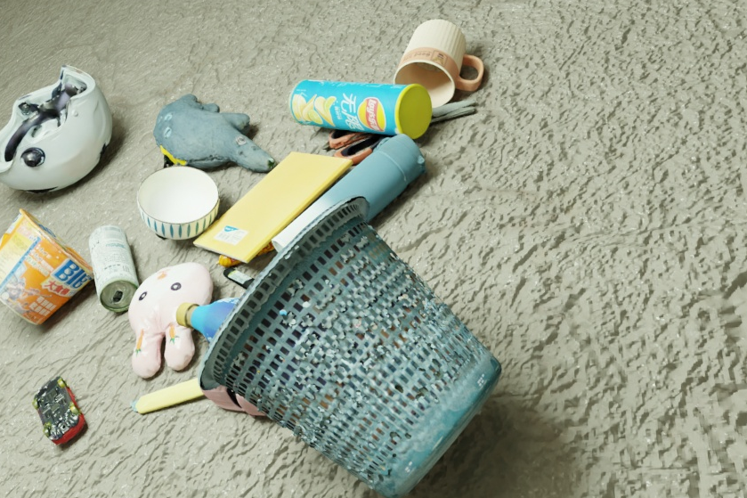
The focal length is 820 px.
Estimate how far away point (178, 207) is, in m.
1.144
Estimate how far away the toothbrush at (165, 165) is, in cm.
129.3
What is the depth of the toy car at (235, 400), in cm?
87.8
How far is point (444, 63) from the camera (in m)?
1.102
